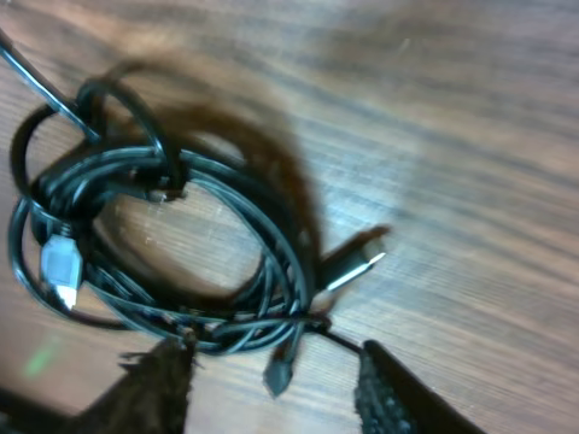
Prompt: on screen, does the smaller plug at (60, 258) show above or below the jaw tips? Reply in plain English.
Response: The smaller plug at (60, 258) appears above the jaw tips in the photo.

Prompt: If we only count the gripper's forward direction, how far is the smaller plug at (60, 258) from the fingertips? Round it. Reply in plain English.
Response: The fingertips would draw even with the smaller plug at (60, 258) after a forward move of 6 centimetres.

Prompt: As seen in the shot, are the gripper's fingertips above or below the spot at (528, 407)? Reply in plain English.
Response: The gripper's fingertips appear above the spot at (528, 407) in the shot.

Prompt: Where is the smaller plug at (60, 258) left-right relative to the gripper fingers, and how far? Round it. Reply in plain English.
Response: The lateral offset of the smaller plug at (60, 258) from the gripper fingertips is 9 centimetres left.

